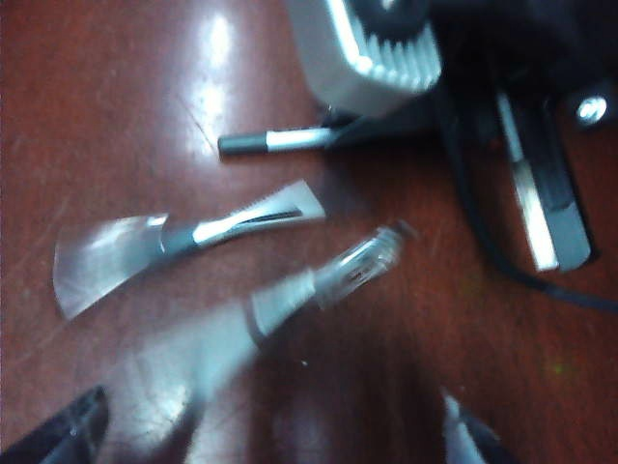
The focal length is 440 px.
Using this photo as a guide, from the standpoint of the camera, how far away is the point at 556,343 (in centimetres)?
20.2

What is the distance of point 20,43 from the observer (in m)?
0.225

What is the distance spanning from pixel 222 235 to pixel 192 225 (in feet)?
0.047

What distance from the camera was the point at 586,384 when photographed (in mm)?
197

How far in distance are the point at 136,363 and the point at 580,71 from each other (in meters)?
0.191

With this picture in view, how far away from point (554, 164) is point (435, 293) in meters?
0.080

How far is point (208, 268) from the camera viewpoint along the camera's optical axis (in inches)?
7.69

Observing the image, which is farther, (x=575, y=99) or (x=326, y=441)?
(x=326, y=441)

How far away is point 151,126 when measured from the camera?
217mm

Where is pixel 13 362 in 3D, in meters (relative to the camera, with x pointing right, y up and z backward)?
(-0.120, -0.051, -0.173)

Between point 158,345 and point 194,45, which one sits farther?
point 194,45

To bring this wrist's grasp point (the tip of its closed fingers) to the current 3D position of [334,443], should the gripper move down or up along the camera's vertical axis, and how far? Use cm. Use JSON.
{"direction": "down", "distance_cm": 4.6}

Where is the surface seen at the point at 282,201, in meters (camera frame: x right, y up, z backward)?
(-0.017, 0.015, -0.211)

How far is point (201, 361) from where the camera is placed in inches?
7.15

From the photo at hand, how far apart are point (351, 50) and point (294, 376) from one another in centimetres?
13.2

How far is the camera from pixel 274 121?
22.6 cm

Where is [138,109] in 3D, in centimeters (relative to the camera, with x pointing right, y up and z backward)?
(-8.9, 6.1, -21.9)

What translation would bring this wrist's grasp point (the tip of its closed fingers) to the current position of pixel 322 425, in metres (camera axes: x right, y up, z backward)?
(0.011, -0.040, -0.083)

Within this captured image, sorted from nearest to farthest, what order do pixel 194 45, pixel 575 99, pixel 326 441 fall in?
pixel 575 99
pixel 326 441
pixel 194 45

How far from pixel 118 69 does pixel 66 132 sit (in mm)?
43

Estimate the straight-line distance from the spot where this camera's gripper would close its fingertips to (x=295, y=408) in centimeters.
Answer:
9.1

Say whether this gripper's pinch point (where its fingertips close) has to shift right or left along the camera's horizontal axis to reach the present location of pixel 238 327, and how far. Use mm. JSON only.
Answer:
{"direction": "left", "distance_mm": 24}

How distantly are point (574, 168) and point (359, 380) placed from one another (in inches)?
6.45

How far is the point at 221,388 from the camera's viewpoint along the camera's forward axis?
0.588 feet

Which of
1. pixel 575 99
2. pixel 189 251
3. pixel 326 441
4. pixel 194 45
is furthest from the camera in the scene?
pixel 194 45

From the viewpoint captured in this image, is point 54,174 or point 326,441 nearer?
point 326,441

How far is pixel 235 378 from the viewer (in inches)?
7.12
